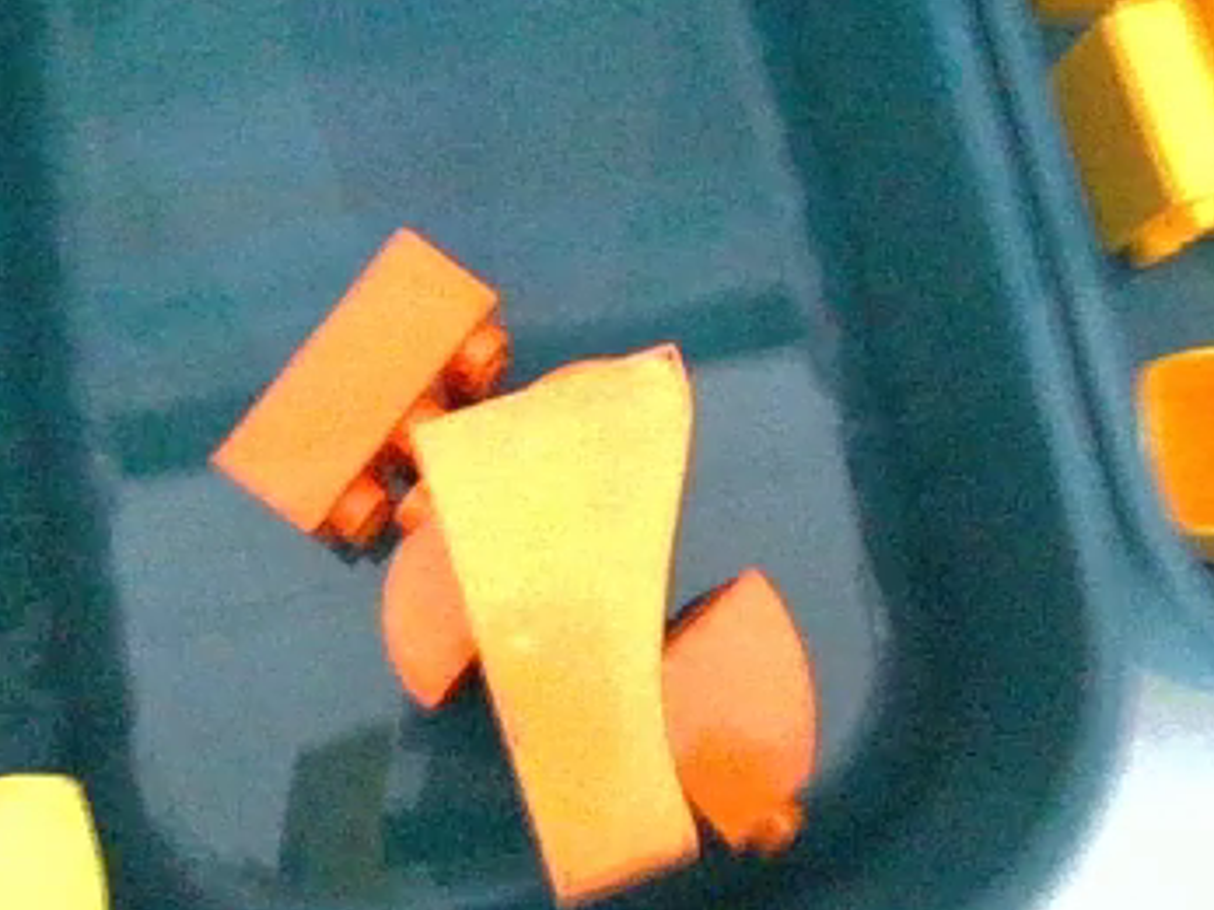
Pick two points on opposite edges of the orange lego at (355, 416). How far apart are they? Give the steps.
True size: about 4.7 cm
Endpoints: (283, 514), (464, 273)
Size in the image = sqrt((464 - 283)^2 + (514 - 273)^2) = 301 px
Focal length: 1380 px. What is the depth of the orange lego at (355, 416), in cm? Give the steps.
Depth = focal length * true size / size in the image = 1380 * 4.7 / 301 = 21.5 cm
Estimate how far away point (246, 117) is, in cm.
25.9
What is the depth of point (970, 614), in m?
0.23
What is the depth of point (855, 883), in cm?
21.0
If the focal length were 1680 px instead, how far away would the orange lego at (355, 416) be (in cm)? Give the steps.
Depth = focal length * true size / size in the image = 1680 * 4.7 / 301 = 26.2 cm
